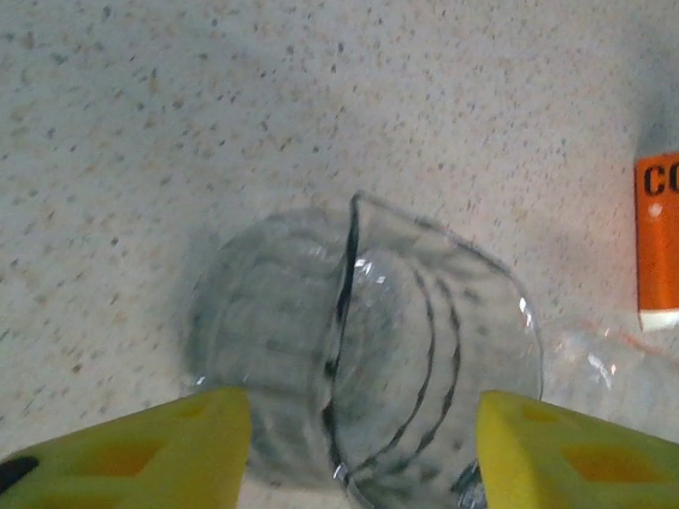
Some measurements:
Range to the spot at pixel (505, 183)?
About 27.3 centimetres.
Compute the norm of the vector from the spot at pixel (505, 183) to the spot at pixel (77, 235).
About 22.1 centimetres.
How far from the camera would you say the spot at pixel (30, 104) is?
About 16.0 centimetres.
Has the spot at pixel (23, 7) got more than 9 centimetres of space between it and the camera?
Yes.
